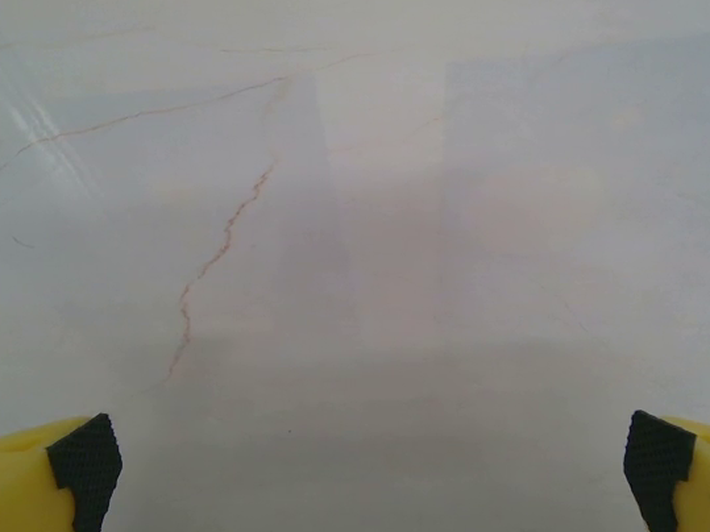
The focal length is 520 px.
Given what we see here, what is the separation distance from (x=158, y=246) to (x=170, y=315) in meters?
0.034

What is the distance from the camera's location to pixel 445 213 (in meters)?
0.197

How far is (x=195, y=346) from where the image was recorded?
0.572ft

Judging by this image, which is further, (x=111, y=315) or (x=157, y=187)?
(x=157, y=187)

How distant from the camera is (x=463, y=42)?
0.867 feet

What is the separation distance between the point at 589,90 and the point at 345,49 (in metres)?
0.124

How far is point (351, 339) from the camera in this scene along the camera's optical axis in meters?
0.170

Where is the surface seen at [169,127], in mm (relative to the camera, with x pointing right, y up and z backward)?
(-89, 67, -248)

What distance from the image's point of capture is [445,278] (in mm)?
179

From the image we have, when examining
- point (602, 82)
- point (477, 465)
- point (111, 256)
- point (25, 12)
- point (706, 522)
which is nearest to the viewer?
point (706, 522)

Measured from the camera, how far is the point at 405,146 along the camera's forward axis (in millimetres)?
222

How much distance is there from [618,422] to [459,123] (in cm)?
13.8

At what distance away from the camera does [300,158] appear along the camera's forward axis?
8.82 inches

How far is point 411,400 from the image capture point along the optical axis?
0.509 ft

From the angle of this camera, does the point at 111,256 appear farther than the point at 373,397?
Yes

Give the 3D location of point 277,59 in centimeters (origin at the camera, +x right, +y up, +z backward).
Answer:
(-4.1, 11.0, -27.2)

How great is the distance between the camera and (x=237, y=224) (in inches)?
8.08

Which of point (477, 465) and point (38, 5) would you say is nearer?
point (477, 465)

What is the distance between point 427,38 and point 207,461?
0.746 feet

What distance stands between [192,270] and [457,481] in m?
0.117

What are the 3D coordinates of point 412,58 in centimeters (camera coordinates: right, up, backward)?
(3.0, 10.6, -26.0)

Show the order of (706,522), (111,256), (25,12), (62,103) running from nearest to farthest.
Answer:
(706,522) → (111,256) → (62,103) → (25,12)

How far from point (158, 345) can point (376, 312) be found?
74 mm
